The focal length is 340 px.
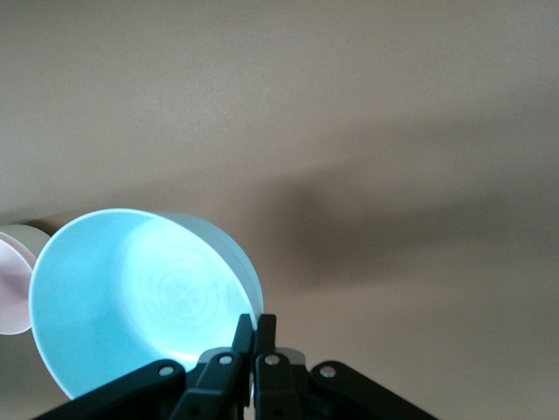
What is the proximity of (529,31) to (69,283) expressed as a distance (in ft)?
1.199

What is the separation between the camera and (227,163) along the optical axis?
1.074ft

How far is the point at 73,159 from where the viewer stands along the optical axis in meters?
0.349

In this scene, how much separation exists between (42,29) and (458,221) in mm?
428

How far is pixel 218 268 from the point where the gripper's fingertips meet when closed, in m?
0.047

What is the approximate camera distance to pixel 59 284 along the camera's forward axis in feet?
0.563

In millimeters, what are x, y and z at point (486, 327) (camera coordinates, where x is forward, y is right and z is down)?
(340, 208, 118)

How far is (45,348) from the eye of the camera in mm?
162

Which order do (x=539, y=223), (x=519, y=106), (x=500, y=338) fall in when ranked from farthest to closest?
(x=500, y=338) → (x=539, y=223) → (x=519, y=106)

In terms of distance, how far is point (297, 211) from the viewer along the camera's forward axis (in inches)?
13.03

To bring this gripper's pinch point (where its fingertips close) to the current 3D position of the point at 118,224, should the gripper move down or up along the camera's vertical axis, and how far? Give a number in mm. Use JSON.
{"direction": "up", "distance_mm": 53}

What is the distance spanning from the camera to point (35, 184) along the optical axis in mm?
363

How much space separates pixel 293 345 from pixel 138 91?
0.308m

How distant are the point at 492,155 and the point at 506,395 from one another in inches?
10.31

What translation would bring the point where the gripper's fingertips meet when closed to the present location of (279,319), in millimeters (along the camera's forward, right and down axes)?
(206, 8, 59)

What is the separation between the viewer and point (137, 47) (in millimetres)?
308

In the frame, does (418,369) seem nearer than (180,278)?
No

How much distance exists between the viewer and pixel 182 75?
30.9cm

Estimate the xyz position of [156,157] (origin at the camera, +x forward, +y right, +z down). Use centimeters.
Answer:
(33.6, -12.5, -5.3)

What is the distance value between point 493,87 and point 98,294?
329 mm

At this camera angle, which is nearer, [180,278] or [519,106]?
[180,278]

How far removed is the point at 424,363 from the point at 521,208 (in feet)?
0.614

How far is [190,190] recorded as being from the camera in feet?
1.119

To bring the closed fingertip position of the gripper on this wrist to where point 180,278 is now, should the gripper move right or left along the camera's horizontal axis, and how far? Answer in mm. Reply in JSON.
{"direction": "left", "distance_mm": 48}

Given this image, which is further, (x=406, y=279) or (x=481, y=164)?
(x=406, y=279)

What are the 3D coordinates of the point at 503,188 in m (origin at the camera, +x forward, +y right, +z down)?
(0.299, 0.198, -0.020)

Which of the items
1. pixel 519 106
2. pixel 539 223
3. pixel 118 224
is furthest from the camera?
pixel 539 223
